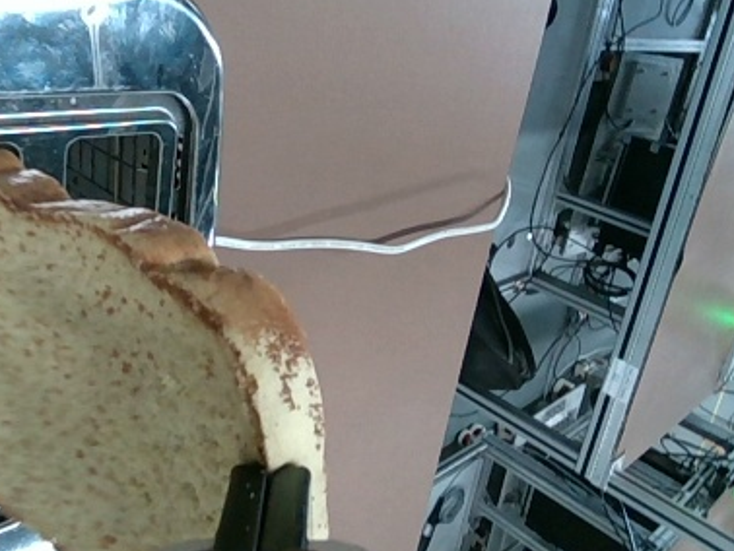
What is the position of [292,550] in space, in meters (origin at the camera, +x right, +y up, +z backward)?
(-0.012, -0.045, -0.125)

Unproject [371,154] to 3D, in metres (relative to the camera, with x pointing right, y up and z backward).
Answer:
(0.003, 0.104, -0.637)

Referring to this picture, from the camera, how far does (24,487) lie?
226 millimetres

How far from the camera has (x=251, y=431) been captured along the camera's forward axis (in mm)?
156

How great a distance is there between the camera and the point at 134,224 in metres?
0.183

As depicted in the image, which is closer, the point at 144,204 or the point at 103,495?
the point at 103,495

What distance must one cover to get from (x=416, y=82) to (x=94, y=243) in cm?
50.0

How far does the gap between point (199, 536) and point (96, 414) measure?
0.045m

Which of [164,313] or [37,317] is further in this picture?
[37,317]

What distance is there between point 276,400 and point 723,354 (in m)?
1.954

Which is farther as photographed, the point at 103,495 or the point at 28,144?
the point at 28,144

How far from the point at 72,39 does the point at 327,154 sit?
378 mm

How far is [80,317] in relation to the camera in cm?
19.2

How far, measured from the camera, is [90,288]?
187 mm

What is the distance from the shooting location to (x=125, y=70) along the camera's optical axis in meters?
0.242

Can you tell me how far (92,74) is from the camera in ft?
0.768

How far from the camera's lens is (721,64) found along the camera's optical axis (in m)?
1.264
